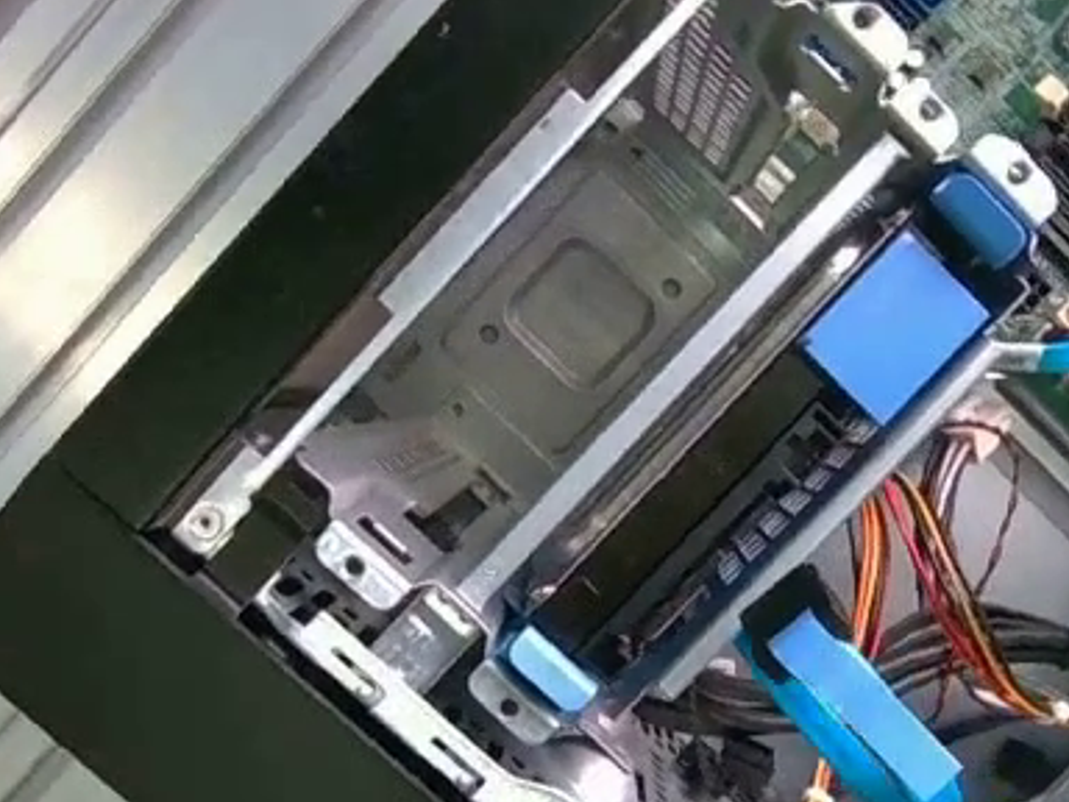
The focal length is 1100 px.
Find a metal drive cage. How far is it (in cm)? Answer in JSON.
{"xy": [555, 304], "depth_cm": 35.2}
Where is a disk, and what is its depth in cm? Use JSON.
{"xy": [714, 502], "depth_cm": 20.2}
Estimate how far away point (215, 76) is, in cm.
34.4
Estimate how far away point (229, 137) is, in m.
0.346
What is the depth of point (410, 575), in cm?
20.2
